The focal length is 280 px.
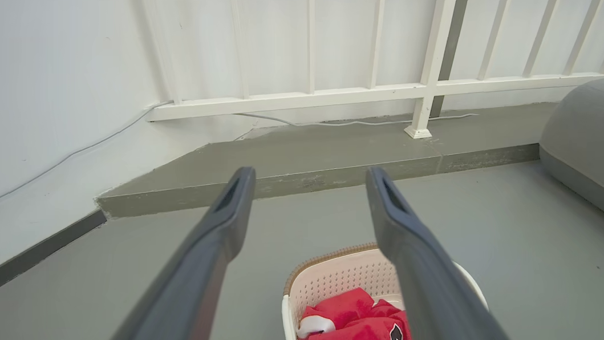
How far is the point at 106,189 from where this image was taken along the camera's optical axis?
73.3 cm

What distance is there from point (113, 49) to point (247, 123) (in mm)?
513

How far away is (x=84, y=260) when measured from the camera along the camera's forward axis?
2.151 feet

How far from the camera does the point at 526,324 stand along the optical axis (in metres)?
0.522

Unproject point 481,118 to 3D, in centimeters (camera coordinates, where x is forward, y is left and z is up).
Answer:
(114.4, -75.1, 21.6)

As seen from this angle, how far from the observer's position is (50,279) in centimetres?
60.9

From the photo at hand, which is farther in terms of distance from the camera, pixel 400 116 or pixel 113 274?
pixel 400 116

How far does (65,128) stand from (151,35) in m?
0.299

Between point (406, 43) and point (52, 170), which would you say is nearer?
point (52, 170)

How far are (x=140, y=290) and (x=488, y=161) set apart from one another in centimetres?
110.1

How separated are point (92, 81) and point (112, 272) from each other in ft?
1.438

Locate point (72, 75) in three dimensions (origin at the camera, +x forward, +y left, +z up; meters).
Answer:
(0.574, 0.492, 0.203)

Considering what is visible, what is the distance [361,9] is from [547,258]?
0.920 meters

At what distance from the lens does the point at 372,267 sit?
1.743ft

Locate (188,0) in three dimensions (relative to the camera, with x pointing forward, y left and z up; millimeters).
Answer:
(736, 309, 463)

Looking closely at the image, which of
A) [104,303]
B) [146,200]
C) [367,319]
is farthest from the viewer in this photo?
[146,200]

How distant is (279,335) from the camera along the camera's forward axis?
1.703 ft

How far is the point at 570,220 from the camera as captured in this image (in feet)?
2.454

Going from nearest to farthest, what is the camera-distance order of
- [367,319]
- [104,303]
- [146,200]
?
[367,319] → [104,303] → [146,200]

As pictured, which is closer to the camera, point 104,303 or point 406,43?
point 104,303

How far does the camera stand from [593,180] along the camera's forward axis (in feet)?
2.404

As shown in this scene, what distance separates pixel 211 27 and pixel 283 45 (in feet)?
0.858

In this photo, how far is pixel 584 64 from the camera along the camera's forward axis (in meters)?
1.036
